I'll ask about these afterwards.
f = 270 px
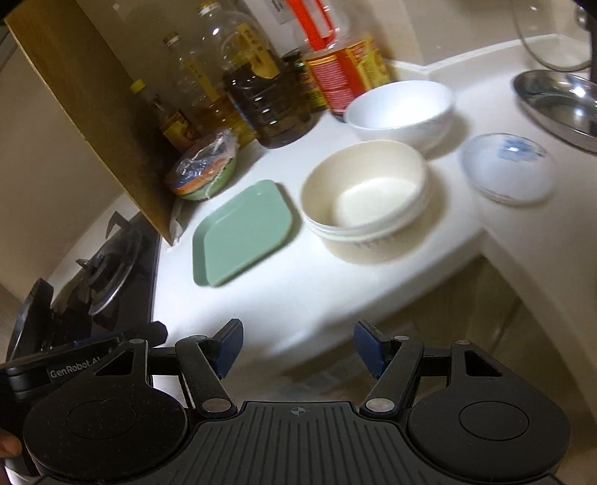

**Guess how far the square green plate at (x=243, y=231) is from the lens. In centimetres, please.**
~34cm

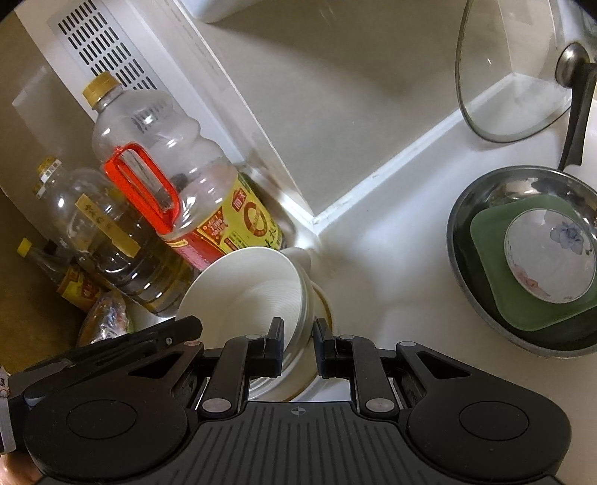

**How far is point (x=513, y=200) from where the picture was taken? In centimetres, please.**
~22cm

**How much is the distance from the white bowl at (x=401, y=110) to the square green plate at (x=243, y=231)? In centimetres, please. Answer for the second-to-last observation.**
~25cm

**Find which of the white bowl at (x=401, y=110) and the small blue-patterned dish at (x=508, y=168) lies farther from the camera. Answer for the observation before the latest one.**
the white bowl

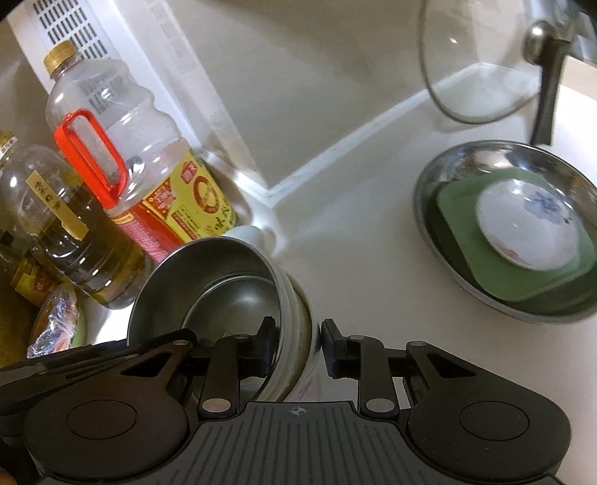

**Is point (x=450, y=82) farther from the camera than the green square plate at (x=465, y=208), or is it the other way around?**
point (x=450, y=82)

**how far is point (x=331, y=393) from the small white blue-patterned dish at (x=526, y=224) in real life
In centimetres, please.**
~22cm

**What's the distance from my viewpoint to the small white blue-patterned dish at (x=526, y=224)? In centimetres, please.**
~19cm

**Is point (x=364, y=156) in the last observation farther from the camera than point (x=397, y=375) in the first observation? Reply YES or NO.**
YES

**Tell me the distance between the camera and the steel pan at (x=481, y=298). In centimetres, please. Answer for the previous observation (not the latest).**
~19cm

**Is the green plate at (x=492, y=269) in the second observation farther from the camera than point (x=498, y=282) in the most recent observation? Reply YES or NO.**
YES

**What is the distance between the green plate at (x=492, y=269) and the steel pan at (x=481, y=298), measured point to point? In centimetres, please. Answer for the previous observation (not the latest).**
~4cm

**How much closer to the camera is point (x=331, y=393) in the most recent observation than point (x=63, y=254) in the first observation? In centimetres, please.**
56cm

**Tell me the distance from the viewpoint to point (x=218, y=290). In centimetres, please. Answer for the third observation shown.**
~18cm

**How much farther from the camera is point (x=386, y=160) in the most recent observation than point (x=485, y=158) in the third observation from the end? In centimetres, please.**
7cm

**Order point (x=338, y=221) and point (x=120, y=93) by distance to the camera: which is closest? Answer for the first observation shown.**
point (x=338, y=221)

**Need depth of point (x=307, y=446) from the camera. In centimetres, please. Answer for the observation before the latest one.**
~5cm

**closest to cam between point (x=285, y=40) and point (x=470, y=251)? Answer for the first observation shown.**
point (x=470, y=251)

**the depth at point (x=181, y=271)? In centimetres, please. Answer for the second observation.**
~37cm

